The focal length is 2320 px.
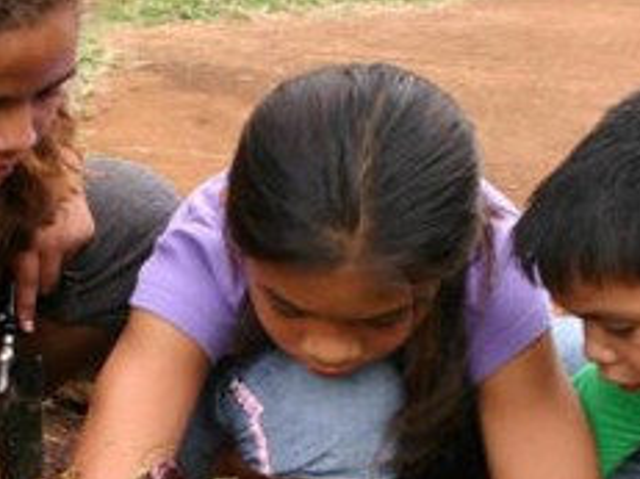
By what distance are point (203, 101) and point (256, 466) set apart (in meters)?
2.81

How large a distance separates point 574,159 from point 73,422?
3.50 ft

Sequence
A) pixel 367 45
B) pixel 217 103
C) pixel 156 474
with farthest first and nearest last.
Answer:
pixel 367 45 → pixel 217 103 → pixel 156 474

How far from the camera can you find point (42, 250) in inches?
105

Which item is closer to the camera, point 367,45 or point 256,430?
point 256,430

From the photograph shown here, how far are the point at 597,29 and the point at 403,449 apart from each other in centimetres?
455

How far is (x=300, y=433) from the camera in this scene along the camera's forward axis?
235cm

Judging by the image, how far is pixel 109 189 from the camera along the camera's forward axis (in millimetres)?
2851

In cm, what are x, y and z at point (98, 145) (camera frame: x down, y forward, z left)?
(-19, 460, 44)

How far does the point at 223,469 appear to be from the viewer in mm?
2515

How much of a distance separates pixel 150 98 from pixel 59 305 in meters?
2.39

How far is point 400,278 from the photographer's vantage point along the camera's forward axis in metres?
2.13

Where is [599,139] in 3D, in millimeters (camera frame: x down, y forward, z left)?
(-93, 2203, -263)

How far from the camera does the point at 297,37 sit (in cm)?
614

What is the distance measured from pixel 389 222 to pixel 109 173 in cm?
86

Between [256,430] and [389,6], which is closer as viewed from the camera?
[256,430]

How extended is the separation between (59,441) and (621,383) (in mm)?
997

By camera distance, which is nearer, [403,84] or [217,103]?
[403,84]

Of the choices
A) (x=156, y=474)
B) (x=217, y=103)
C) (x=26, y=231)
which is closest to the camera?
(x=156, y=474)

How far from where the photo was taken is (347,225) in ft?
6.86

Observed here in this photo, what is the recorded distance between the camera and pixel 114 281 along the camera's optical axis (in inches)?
110

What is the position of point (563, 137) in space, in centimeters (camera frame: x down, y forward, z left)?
(-22, 510, -53)

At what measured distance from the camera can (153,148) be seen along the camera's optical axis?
462cm
